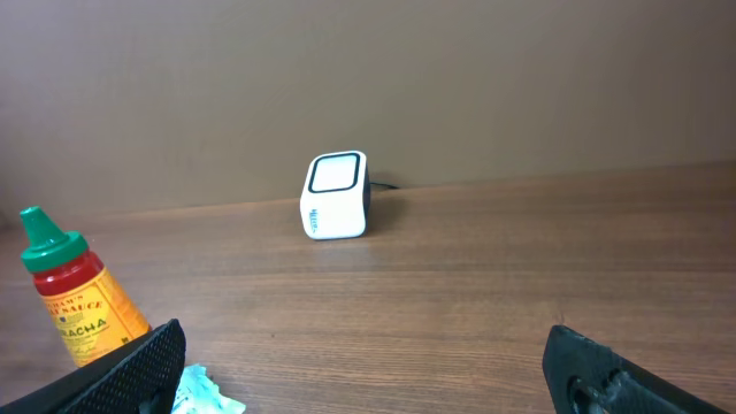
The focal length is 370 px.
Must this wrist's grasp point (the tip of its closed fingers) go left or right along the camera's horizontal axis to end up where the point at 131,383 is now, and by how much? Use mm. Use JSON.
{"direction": "left", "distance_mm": 46}

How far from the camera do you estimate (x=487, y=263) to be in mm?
411

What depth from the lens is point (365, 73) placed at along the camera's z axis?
0.563m

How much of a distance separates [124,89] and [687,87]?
2.843 feet

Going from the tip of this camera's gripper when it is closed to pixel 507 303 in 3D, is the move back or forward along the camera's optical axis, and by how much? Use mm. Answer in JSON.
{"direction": "forward", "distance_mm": 256}

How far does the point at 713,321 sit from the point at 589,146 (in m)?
0.319

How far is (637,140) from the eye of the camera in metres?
0.534

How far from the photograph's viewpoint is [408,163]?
61.6 cm

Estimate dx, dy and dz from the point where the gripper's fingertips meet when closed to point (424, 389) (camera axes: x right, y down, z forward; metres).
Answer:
(0.046, 0.106, 0.190)

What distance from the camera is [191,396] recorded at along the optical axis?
0.281 meters

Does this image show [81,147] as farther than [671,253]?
Yes

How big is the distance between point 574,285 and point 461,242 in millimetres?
135

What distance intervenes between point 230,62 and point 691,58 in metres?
0.648

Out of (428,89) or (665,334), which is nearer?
(665,334)

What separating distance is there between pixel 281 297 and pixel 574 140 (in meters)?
0.470

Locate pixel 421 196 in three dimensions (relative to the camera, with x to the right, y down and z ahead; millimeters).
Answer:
(91, -15, 596)

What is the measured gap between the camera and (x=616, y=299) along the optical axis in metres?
0.329

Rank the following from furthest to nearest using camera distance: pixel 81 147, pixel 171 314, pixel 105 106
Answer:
pixel 81 147 → pixel 105 106 → pixel 171 314

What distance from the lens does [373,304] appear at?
0.386m

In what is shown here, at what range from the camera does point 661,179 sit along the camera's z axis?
50.3 centimetres

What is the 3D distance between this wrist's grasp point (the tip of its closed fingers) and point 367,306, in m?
0.297

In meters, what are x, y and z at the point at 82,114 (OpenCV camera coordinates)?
(-0.528, -0.170, 0.690)

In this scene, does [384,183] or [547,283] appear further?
[384,183]

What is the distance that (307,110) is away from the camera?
0.607 m

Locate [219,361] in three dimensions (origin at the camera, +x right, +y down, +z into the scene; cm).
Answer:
(-13.8, 14.8, 35.1)

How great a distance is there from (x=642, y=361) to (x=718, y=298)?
0.107 meters

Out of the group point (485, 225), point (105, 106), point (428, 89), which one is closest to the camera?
point (485, 225)
